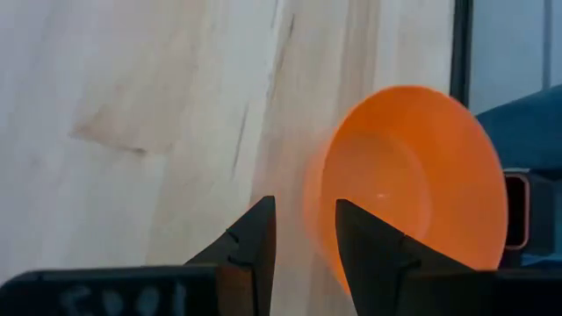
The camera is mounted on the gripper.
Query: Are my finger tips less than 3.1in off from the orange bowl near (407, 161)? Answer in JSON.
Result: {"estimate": false}
